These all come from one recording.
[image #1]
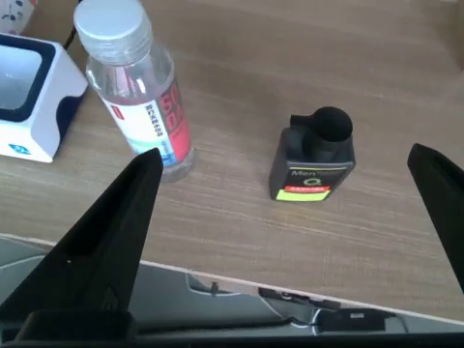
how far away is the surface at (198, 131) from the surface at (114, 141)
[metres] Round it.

0.09 meters

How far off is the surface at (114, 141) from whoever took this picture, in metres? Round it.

0.35 meters

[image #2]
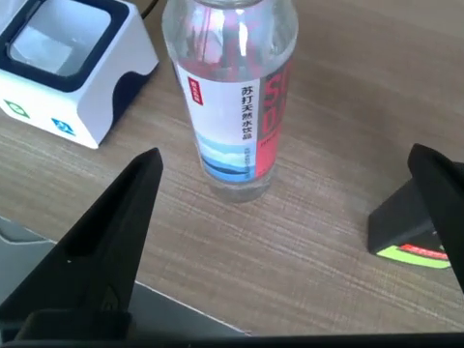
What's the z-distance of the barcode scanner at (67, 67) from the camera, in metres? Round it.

0.24 meters

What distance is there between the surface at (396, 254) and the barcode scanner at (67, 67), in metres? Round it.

0.27 meters

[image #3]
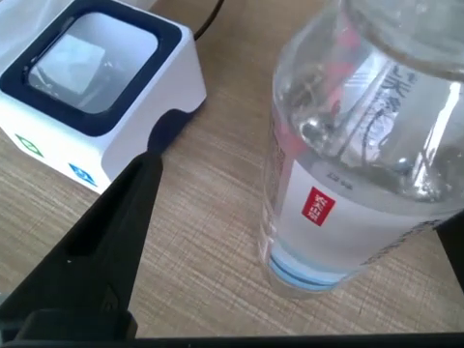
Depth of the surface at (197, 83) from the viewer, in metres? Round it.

0.22 meters

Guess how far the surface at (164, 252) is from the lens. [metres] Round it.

0.20 meters

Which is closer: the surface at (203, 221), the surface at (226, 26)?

The surface at (203, 221)

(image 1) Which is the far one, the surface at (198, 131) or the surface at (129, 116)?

The surface at (198, 131)

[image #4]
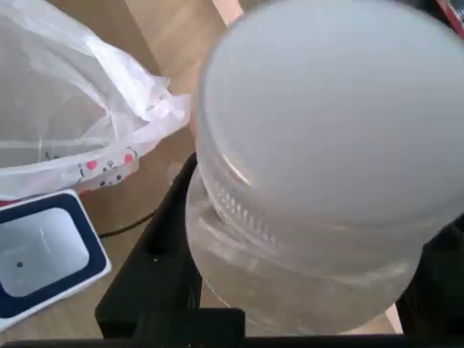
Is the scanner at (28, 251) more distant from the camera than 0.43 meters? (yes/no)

No

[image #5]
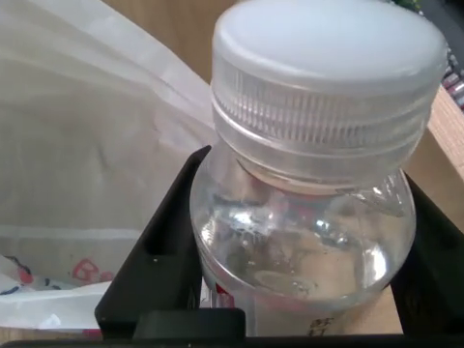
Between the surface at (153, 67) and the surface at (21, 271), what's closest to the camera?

The surface at (21, 271)

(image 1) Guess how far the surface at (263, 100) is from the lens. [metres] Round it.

0.37 meters

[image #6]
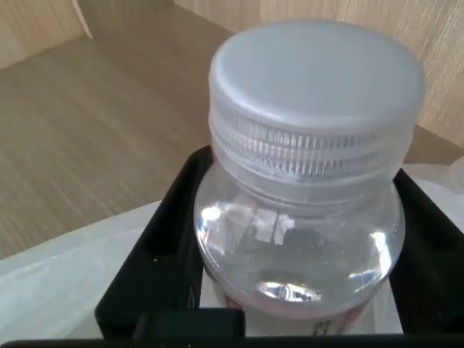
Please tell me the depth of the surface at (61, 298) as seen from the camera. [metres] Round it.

0.21 meters

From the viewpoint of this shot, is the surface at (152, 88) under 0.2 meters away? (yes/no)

No

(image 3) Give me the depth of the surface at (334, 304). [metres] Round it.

0.18 meters

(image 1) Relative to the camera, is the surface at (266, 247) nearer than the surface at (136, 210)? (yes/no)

No

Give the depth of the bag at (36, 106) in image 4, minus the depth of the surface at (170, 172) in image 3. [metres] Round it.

0.14 meters

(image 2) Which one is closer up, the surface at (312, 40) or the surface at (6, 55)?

The surface at (6, 55)

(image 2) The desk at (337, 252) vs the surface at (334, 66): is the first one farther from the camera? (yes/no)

No

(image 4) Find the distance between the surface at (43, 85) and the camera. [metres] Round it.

0.37 meters

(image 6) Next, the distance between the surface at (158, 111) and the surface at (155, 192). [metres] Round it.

0.09 meters

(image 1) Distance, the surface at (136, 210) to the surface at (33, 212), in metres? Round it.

0.28 meters

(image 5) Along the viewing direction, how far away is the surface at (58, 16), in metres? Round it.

0.22 meters

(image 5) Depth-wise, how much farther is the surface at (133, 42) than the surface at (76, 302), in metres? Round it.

0.09 meters

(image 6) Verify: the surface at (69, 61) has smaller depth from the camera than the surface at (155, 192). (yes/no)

No

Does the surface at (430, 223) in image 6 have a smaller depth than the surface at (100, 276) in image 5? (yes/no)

Yes

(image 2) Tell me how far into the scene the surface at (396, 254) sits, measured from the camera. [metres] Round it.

0.22 meters

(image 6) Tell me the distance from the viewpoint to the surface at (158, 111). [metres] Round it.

0.31 meters

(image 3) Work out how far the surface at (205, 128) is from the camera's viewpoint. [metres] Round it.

0.23 meters

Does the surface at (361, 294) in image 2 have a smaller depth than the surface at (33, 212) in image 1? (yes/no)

Yes

